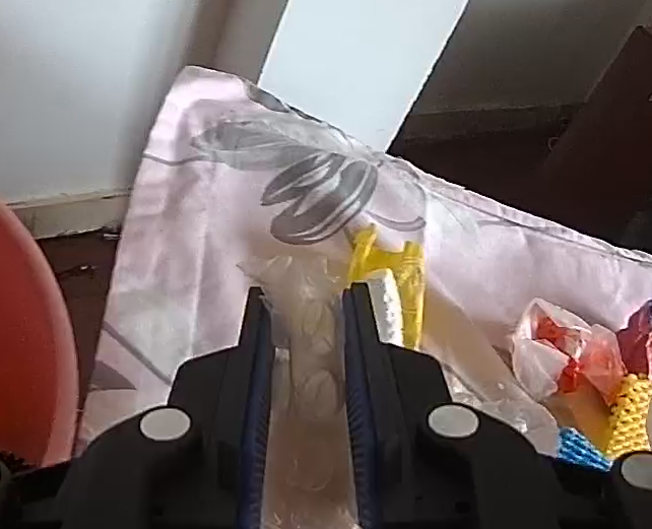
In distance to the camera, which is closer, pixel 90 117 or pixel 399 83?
pixel 90 117

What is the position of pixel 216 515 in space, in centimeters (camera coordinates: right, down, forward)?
(-1.3, 3.1, 7.3)

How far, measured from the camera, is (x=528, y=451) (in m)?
0.078

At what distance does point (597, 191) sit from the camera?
0.900m

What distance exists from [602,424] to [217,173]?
0.870 feet

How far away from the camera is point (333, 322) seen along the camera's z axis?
121 millimetres

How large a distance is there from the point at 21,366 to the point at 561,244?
34.8 centimetres

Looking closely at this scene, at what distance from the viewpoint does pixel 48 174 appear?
768mm

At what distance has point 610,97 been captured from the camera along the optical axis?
0.842 meters

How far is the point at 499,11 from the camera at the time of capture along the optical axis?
3.890 feet

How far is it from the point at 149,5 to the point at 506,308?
51.6 cm

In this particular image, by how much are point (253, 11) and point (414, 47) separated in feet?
0.727

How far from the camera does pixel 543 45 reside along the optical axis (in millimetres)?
1377

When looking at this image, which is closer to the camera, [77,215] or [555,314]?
[555,314]

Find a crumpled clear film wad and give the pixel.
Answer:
[311, 375]

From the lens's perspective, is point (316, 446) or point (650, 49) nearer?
point (316, 446)

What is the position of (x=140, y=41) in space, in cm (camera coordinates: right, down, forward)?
(-21.8, -25.6, 67.6)

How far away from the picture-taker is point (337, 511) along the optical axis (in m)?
0.107
